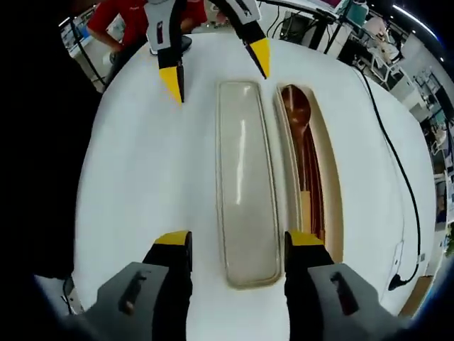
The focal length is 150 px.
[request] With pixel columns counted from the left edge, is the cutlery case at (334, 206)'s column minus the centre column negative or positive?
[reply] positive
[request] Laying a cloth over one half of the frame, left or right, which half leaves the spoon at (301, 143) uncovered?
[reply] left
